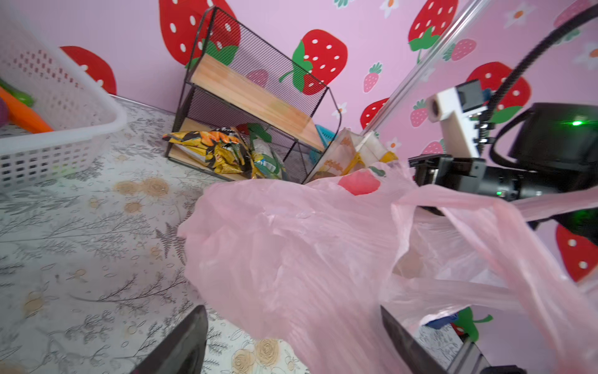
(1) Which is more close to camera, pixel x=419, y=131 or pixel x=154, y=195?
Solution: It looks like pixel x=154, y=195 is nearer.
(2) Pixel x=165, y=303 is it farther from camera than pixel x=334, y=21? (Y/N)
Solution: N
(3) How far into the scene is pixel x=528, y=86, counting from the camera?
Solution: I'd estimate 569 mm.
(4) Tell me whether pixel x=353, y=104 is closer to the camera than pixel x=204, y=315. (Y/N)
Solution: N
